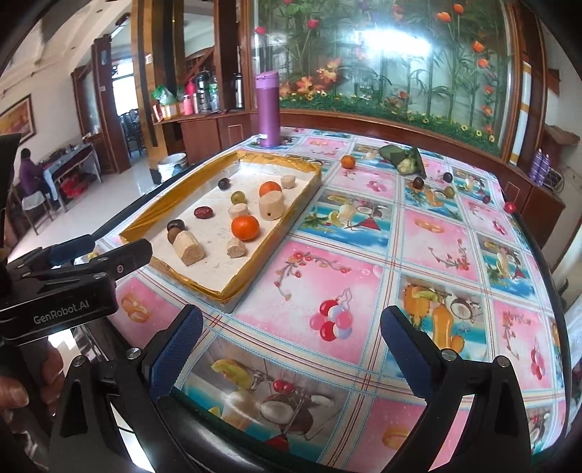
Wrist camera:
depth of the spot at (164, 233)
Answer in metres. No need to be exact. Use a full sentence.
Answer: The spot at (164, 233) is at a depth of 0.29 m.
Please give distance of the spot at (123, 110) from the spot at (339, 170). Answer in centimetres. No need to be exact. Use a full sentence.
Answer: In the real scene, the spot at (123, 110) and the spot at (339, 170) are separated by 468 cm, point to point.
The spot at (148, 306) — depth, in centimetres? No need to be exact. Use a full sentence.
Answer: The spot at (148, 306) lies at roughly 20 cm from the camera.
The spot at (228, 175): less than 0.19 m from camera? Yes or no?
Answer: no
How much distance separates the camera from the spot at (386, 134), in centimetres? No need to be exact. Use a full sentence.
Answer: Measured from the camera, the spot at (386, 134) is 112 cm away.
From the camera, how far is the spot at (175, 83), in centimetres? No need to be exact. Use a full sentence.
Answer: The distance between the lens and the spot at (175, 83) is 156 cm.
